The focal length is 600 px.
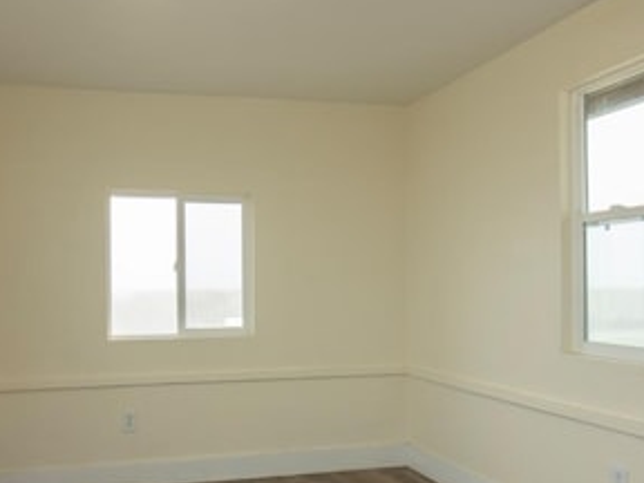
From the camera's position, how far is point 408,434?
421cm

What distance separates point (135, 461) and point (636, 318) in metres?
2.79

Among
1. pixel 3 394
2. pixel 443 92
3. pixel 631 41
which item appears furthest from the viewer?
pixel 443 92

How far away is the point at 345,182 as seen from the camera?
4.22m

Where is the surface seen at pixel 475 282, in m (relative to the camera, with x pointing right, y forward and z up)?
(0.86, 3.64, -0.26)

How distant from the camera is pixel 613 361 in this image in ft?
9.04

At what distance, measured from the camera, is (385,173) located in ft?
14.2

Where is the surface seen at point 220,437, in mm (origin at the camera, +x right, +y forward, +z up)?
(-666, 3753, -1268)

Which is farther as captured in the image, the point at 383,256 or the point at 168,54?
the point at 383,256

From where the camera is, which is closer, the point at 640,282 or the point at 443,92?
the point at 640,282

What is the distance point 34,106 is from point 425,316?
280 cm

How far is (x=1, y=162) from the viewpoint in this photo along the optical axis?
3.42m

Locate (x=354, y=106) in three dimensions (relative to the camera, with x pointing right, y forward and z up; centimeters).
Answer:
(19, 428, 91)

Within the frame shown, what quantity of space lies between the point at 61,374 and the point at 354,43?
2.51 meters

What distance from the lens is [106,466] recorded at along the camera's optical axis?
11.4 feet

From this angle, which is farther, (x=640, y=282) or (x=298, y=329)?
(x=298, y=329)

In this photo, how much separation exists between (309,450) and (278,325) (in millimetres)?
858

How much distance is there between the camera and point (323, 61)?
136 inches

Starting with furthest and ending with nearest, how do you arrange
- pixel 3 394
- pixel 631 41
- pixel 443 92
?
pixel 443 92, pixel 3 394, pixel 631 41

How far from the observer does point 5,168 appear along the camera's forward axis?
3.42 metres

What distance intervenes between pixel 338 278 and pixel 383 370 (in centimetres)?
71

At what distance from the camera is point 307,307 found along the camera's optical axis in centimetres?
406

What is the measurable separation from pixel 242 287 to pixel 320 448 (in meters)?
1.20
